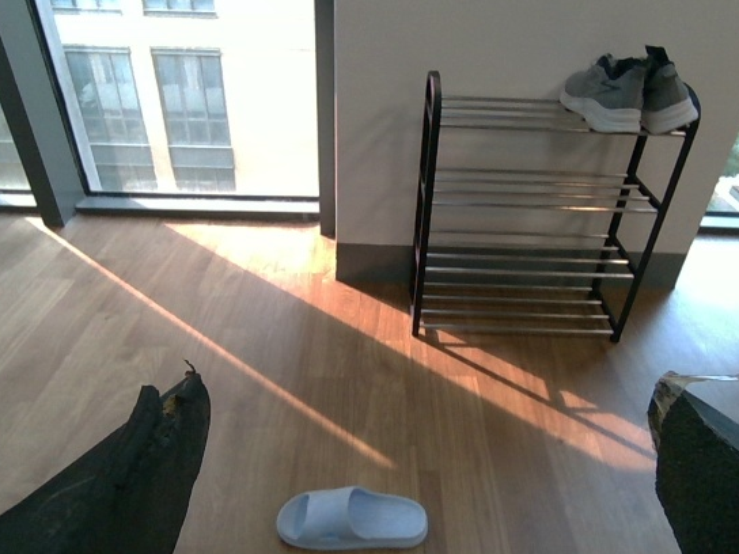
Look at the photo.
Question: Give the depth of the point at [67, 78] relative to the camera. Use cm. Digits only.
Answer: 154.1

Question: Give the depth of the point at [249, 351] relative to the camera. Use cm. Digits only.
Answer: 113.5

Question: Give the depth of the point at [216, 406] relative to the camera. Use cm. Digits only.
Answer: 100.2

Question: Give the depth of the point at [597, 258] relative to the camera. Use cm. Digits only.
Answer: 131.6

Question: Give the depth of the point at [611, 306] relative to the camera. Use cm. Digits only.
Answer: 126.0

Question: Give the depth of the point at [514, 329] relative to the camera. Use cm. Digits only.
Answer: 119.2

